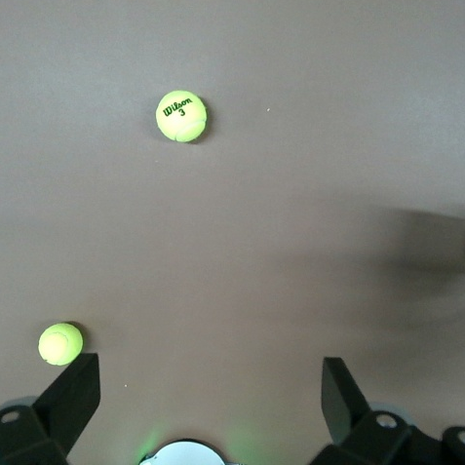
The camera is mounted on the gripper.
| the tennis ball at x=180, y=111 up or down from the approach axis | up |
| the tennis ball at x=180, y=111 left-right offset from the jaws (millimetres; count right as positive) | -62 |
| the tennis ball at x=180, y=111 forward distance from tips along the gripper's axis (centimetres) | 35.2 |
